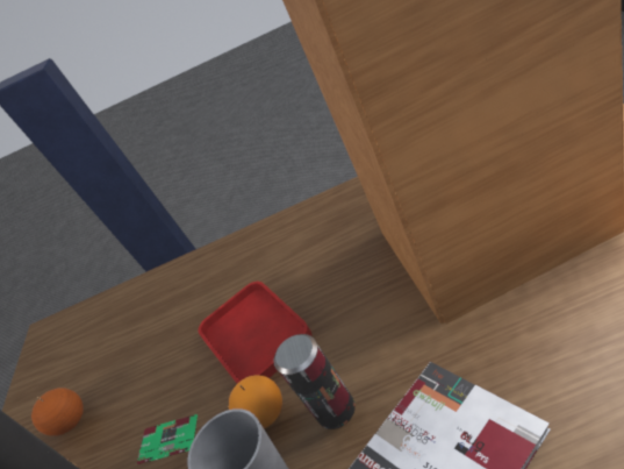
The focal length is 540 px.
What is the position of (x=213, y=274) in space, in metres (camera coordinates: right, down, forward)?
(-0.179, 0.073, 0.999)

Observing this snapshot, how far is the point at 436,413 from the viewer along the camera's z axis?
0.608 metres

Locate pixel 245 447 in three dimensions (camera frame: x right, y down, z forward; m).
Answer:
(-0.078, 0.252, 0.640)

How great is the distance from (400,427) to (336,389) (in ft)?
0.282

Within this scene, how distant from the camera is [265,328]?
0.837m

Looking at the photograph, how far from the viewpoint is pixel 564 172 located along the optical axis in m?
0.615

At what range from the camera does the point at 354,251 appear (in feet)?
2.912

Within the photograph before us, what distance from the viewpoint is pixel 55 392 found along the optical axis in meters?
0.835

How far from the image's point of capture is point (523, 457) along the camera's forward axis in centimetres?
53.4

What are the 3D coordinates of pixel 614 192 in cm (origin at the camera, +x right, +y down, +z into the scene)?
(38.0, -5.2, 65.4)

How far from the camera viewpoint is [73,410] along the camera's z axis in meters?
0.829

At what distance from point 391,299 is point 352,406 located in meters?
0.180

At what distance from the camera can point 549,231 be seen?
66.2cm

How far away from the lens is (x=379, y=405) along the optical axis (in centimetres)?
66.2
